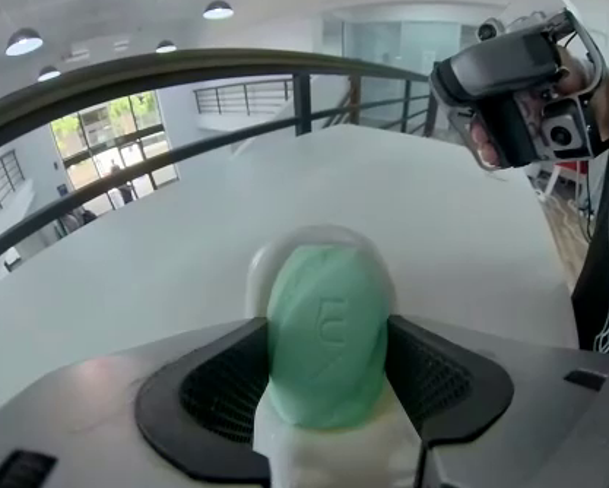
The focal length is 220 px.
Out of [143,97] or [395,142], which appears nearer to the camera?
[395,142]

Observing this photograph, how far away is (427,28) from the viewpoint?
10.269 feet

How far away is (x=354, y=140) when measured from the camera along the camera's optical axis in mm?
598

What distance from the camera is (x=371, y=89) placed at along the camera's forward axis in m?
4.452

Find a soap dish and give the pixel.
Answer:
(323, 237)

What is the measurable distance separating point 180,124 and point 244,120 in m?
2.939

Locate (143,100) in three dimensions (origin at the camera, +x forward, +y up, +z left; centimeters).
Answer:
(540.4, 440.1, 530.9)

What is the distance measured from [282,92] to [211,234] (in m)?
5.820

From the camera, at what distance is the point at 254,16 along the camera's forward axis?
3560mm

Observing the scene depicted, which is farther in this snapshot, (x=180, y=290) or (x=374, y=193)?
(x=374, y=193)

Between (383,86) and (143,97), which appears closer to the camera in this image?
(383,86)

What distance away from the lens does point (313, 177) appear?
41.1cm

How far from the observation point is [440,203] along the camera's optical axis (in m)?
0.308

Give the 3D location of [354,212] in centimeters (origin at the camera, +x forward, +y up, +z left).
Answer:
(30.7, 4.4, -7.1)

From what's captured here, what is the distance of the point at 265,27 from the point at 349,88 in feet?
9.412

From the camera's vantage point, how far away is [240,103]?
5.704m

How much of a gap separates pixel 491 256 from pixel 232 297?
291 millimetres

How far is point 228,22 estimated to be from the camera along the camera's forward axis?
3968mm
